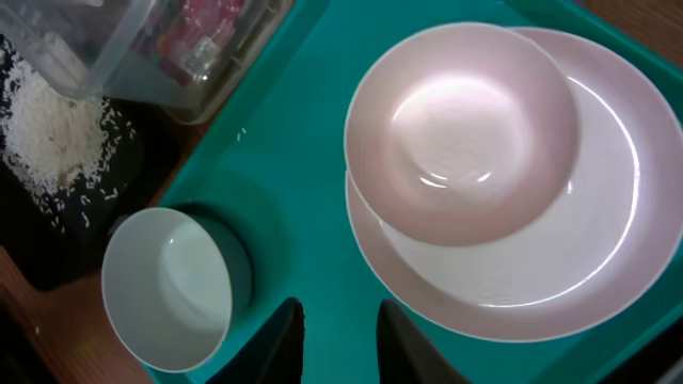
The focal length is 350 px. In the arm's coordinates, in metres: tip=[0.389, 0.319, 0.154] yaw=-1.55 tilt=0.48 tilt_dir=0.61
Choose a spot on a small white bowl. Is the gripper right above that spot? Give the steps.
Small white bowl: pixel (160, 282)
Spot straight below the gripper: (400, 234)
Error right in the image ≈ -0.206 m
Error up in the image ≈ -0.053 m
Image right, in the arm's axes = (cos(yaw), sin(yaw)) = (cos(-1.55), sin(-1.55)) = (0.021, -1.000)
Image up, in the arm's axes = (-sin(yaw), cos(yaw)) = (1.000, 0.021)
Move = error right * image right + error up * image up = -0.206 * (0.021, -1.000) + (-0.053) * (1.000, 0.021) = (-0.057, 0.205) m
Target = tip + move = (0.389, 0.319) + (-0.057, 0.205) = (0.332, 0.524) m
Length of the move = sqrt((-0.057)^2 + 0.205^2) = 0.213 m
Lined up (within 0.02 m)? 0.213 >= 0.02, so no
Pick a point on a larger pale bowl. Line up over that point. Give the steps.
Larger pale bowl: pixel (459, 128)
Spot straight below the gripper: (400, 234)
Error right in the image ≈ 0.038 m
Error up in the image ≈ 0.072 m
Image right, in the arm's axes = (cos(yaw), sin(yaw)) = (cos(-1.55), sin(-1.55)) = (0.021, -1.000)
Image up, in the arm's axes = (-sin(yaw), cos(yaw)) = (1.000, 0.021)
Move = error right * image right + error up * image up = 0.038 * (0.021, -1.000) + 0.072 * (1.000, 0.021) = (0.073, -0.036) m
Target = tip + move = (0.389, 0.319) + (0.073, -0.036) = (0.462, 0.283) m
Length of the move = sqrt(0.073^2 + (-0.036)^2) = 0.081 m
Already lined up (within 0.02 m)? 0.081 >= 0.02, so no
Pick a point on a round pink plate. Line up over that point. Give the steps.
Round pink plate: pixel (576, 256)
Spot straight below the gripper: (400, 234)
Error right in the image ≈ 0.107 m
Error up in the image ≈ -0.008 m
Image right, in the arm's axes = (cos(yaw), sin(yaw)) = (cos(-1.55), sin(-1.55)) = (0.021, -1.000)
Image up, in the arm's axes = (-sin(yaw), cos(yaw)) = (1.000, 0.021)
Move = error right * image right + error up * image up = 0.107 * (0.021, -1.000) + (-0.008) * (1.000, 0.021) = (-0.006, -0.107) m
Target = tip + move = (0.389, 0.319) + (-0.006, -0.107) = (0.383, 0.212) m
Length of the move = sqrt((-0.006)^2 + (-0.107)^2) = 0.107 m
Already lined up (within 0.02 m)? 0.107 >= 0.02, so no
